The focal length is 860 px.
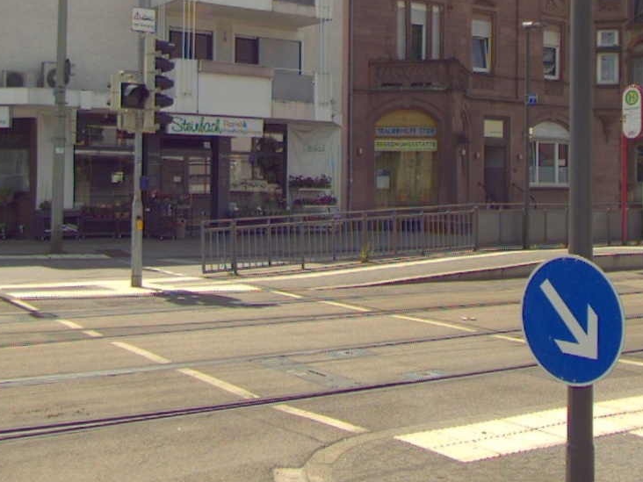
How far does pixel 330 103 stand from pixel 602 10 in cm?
1484

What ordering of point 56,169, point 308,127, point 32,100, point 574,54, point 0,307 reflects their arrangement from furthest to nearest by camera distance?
point 574,54, point 308,127, point 32,100, point 56,169, point 0,307

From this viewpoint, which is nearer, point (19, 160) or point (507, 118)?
point (19, 160)

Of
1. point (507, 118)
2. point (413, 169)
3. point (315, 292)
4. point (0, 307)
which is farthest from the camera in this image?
point (507, 118)

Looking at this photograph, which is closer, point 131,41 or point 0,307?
point 0,307

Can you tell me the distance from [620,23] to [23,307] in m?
38.8

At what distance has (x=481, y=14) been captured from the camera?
105 feet

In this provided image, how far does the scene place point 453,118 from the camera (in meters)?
28.8

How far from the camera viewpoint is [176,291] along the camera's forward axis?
11.6 metres

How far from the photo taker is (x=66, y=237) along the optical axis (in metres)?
20.9

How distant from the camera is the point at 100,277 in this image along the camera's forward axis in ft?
42.4

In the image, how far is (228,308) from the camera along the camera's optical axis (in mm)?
10278

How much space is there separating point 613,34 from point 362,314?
2924 cm

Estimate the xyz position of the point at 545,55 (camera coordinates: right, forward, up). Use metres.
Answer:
(9.77, 38.59, 7.86)

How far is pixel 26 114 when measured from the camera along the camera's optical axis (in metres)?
22.3

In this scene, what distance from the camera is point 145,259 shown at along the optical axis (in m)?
16.8

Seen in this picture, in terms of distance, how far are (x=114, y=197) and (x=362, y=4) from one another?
424 inches

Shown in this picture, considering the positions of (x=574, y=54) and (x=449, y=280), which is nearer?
(x=449, y=280)

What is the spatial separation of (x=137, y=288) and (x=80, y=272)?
7.37 ft

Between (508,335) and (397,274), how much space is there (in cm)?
556

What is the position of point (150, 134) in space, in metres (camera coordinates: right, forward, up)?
(-4.89, 24.15, 2.88)

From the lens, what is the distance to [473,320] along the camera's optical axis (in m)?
9.98

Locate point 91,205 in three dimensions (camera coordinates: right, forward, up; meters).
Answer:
(-6.23, 22.93, 0.91)
